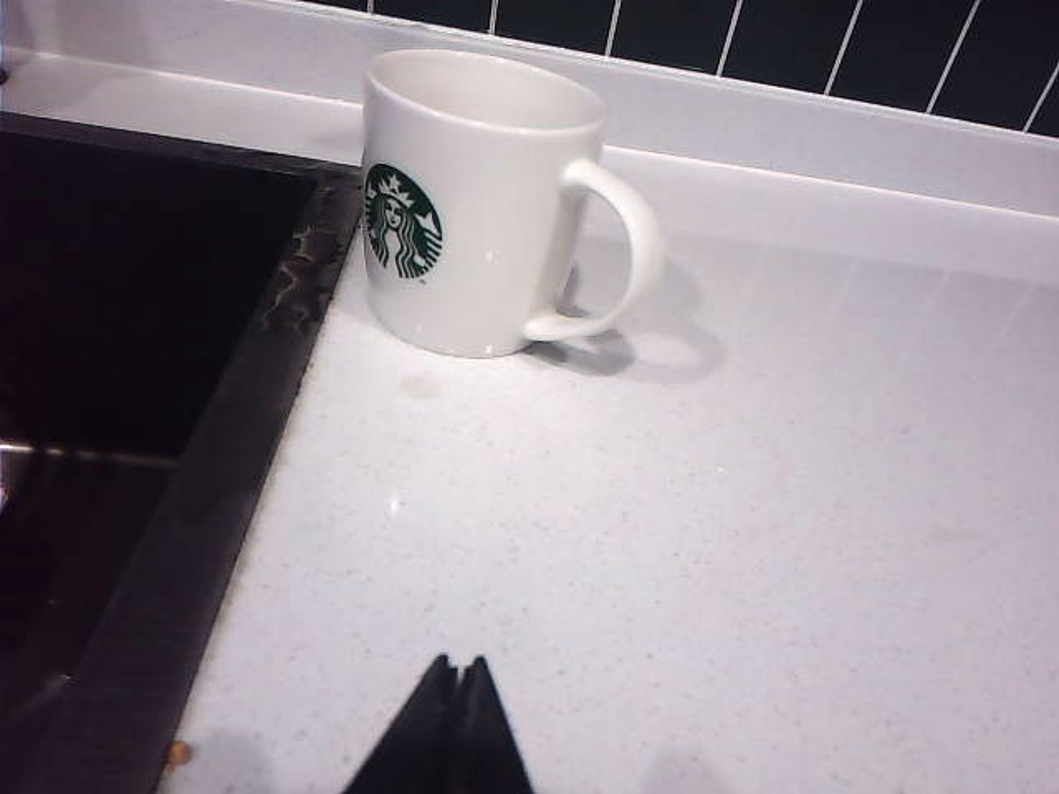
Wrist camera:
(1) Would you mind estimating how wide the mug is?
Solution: 10.0 centimetres
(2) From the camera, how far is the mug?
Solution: 23.6 centimetres
